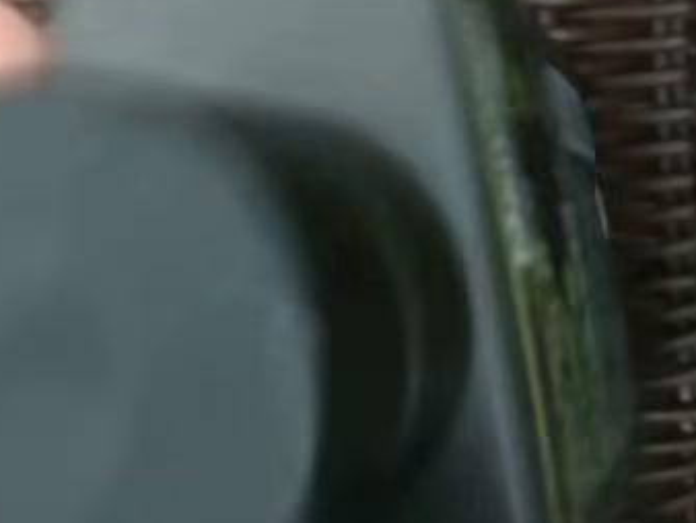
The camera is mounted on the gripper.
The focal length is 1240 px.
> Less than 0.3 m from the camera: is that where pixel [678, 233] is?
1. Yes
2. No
1
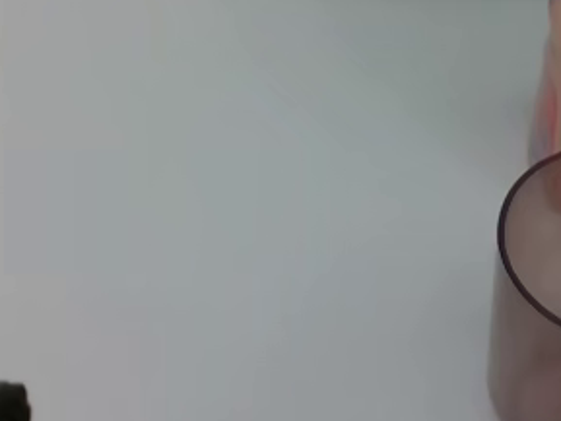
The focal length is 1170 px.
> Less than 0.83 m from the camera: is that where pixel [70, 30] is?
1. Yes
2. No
1
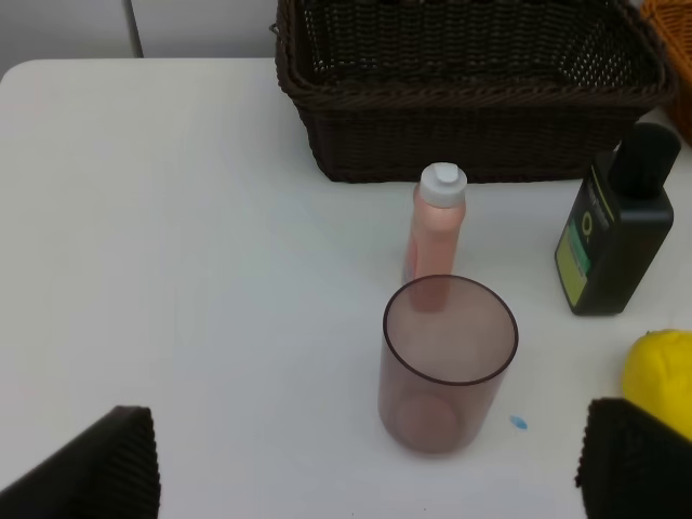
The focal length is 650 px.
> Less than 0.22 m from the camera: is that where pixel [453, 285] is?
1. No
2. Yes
1
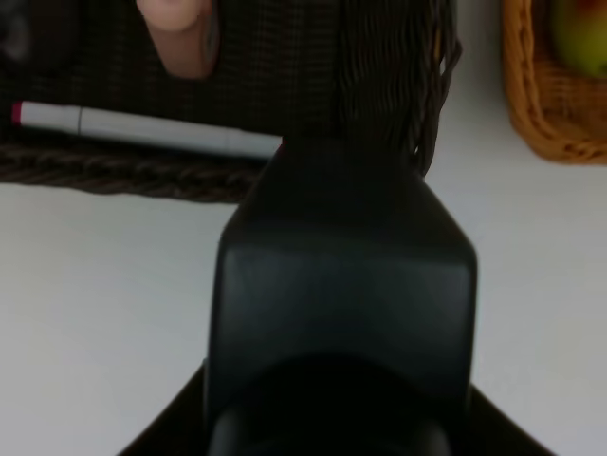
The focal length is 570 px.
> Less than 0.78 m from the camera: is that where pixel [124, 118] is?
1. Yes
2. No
1
